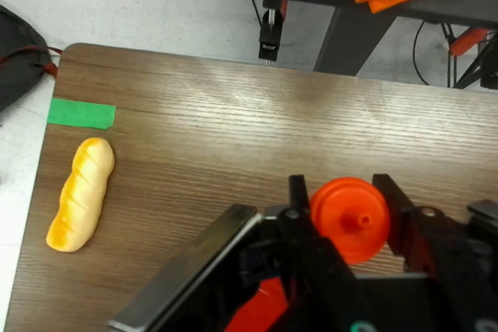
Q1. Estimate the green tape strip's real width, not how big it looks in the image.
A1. 24 mm

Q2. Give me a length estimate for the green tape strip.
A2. 59 mm

